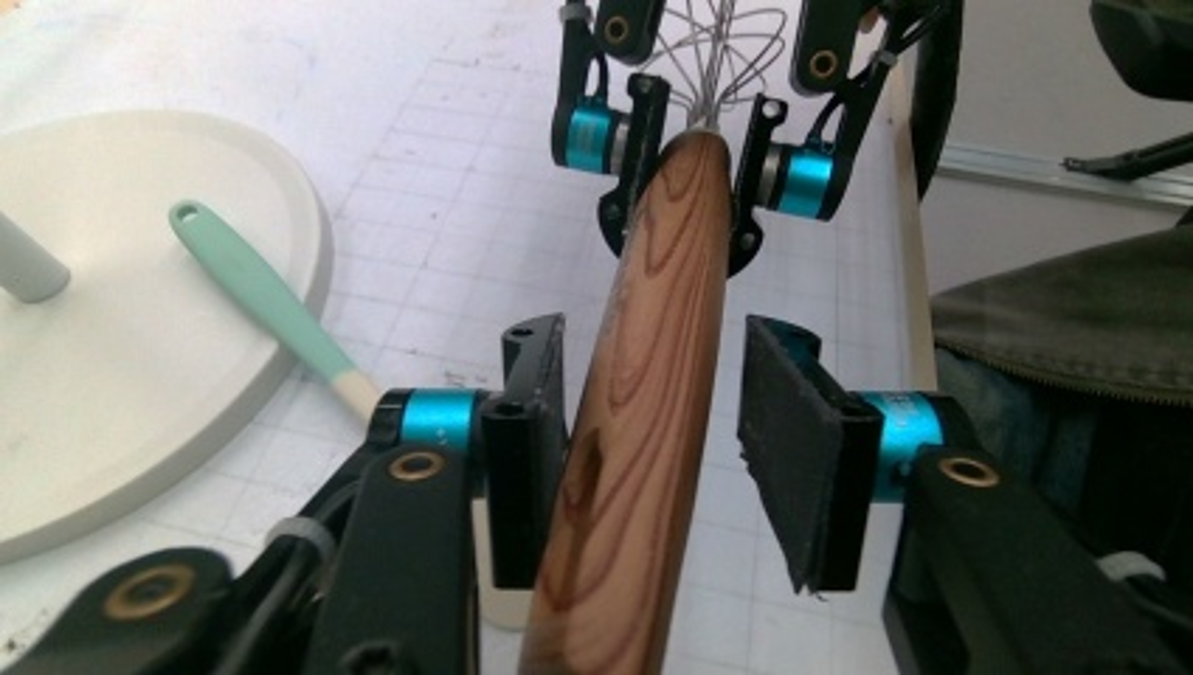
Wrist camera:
**Is the claim 'the mint-green handle at (226, 254) is nearer the camera than the wooden handle at (606, 583)' false?**
yes

**Turn the image upside down: which of the wooden handle at (606, 583) or the mint-green handle at (226, 254) would now appear higher?**
the wooden handle

**Which half of a mirrored copy of this photo contains the mint-green handle at (226, 254), right or left?**
right

**Poking the wooden handle at (606, 583) so it drifts away from the mint-green handle at (226, 254): left or right side, as the camera sees it?**
left

